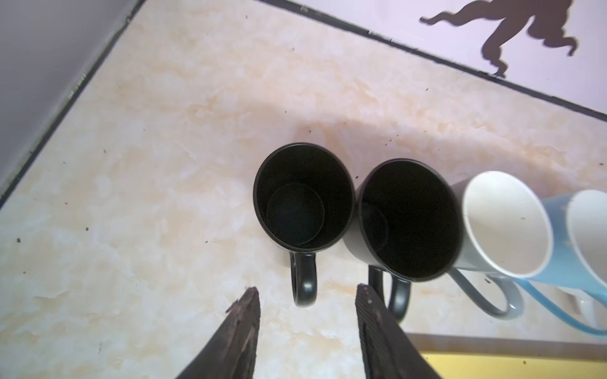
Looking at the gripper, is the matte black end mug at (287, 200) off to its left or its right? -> left
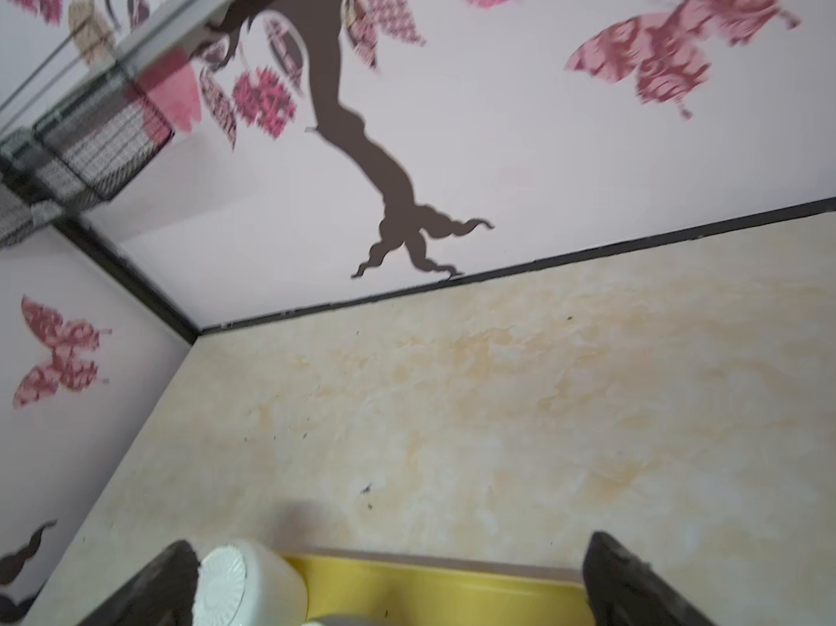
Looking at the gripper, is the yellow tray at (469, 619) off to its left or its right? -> right
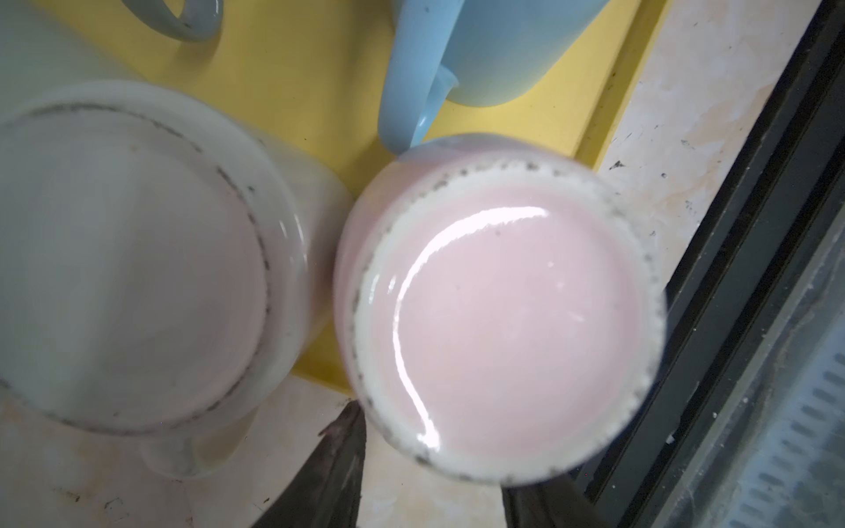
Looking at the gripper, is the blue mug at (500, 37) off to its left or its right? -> right
